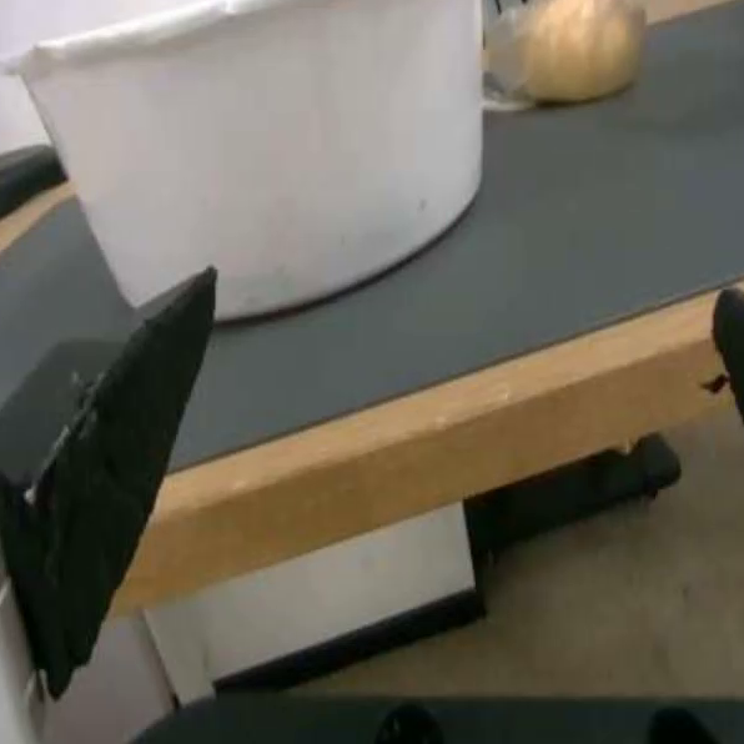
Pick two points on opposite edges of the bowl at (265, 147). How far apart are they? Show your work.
Actual span ≈ 18.0 cm
Edge pixels: (78, 199), (481, 89)
Span in the image = √((481 − 78)² + (199 − 89)²) = 418 px
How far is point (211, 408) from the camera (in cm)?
22.0
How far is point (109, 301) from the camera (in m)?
0.314
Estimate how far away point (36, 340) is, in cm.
29.2
